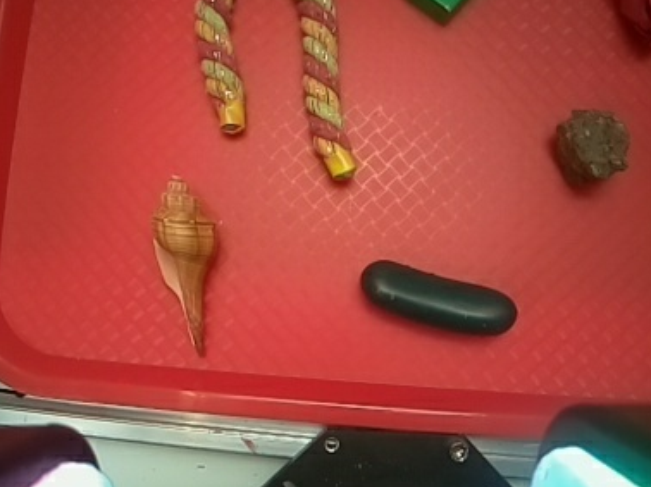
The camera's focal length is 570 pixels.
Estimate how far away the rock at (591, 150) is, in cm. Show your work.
Physical size ≈ 3.5 cm
Endpoints: (591, 110), (591, 184)
Size in the image = 184 - 110 = 74 px
Distance = focal length · physical size / size in the image = 570 · 3.5 / 74 = 27.0 cm
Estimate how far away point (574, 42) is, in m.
0.285
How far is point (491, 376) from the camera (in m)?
0.270
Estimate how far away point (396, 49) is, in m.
0.286
